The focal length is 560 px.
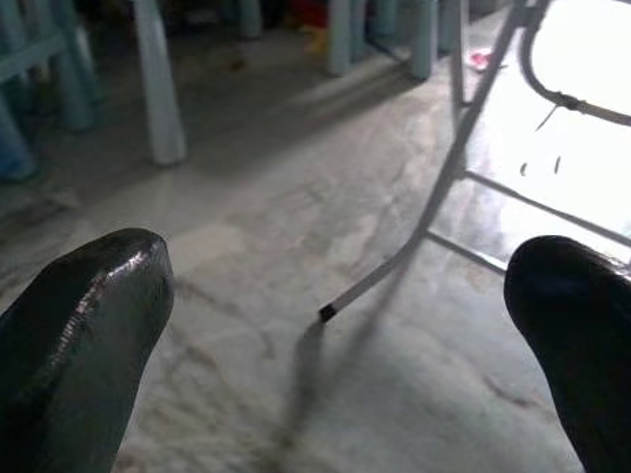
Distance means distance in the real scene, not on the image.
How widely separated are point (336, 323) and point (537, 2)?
0.64m

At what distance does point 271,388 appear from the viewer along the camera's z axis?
0.95 metres

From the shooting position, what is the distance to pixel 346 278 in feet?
3.71

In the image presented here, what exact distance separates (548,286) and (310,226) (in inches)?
45.28

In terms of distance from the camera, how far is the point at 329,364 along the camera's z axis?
3.217 ft

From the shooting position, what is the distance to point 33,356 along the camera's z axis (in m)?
0.06

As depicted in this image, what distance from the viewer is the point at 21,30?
1247 mm

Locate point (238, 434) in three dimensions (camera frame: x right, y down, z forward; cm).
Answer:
(-12.4, 31.8, 89.2)

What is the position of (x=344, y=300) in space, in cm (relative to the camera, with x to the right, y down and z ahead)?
(5.2, 11.8, 103.1)

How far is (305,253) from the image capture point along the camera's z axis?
46.33 inches

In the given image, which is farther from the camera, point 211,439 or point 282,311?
point 282,311

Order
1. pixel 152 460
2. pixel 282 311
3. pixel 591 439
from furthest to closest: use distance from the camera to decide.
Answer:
pixel 282 311 → pixel 152 460 → pixel 591 439

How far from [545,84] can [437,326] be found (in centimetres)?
46.2

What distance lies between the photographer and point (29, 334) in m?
0.07

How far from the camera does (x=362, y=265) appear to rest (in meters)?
1.16

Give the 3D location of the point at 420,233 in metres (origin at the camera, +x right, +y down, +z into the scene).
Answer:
(0.192, -0.006, 1.018)

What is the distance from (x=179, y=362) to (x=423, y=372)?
428 mm

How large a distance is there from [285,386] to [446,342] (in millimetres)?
305

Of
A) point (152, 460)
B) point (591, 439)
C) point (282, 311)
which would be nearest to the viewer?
point (591, 439)

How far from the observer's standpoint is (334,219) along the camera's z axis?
125.8 cm

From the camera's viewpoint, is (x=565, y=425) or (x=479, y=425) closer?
(x=565, y=425)

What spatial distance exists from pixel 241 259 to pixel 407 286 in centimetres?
34.6

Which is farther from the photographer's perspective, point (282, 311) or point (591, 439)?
point (282, 311)
